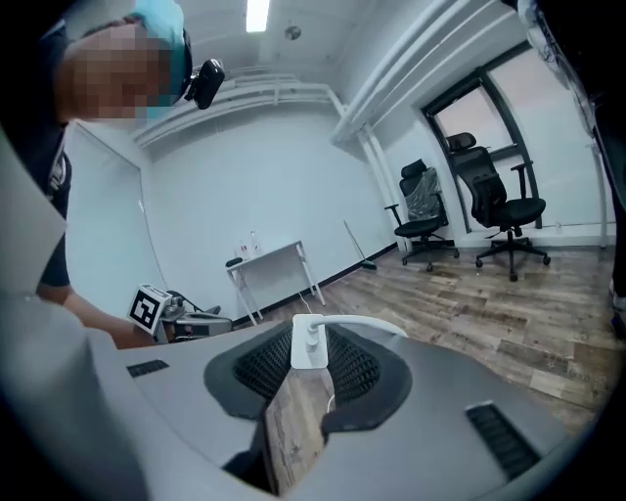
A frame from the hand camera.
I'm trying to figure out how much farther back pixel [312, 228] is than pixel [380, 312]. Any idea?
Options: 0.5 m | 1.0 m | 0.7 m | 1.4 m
1.0 m

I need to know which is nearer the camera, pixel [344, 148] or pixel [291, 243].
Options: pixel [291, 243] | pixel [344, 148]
pixel [291, 243]

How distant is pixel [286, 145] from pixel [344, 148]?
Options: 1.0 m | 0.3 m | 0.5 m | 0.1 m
1.0 m

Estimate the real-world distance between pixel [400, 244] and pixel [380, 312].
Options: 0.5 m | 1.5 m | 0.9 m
1.5 m

